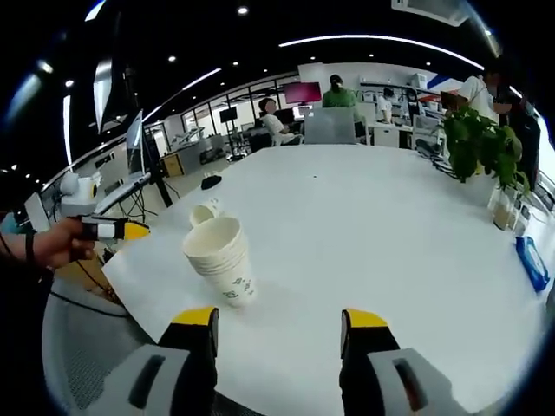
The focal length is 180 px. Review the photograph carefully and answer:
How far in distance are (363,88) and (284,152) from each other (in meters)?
4.45

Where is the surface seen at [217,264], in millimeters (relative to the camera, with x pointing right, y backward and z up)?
(-65, -180, -46)

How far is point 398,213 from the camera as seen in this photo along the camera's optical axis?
1.146 ft

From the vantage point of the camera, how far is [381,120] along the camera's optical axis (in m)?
2.83

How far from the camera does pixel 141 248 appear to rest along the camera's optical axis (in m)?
0.41

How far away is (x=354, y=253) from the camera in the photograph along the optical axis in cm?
28.6

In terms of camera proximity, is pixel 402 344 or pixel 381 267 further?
pixel 381 267

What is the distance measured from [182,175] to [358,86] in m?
5.30

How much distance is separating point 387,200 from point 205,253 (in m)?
0.42

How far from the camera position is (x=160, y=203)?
303.2cm

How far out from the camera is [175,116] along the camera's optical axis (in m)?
4.95

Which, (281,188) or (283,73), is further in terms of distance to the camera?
(283,73)

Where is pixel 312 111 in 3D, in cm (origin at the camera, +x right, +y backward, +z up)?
(31.1, -144.6, 101.7)

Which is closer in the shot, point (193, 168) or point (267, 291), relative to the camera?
point (267, 291)

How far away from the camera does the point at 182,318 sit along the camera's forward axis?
0.08 metres

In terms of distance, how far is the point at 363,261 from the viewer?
0.27m

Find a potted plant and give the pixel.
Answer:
(478, 143)

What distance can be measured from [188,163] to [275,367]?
5.18 m
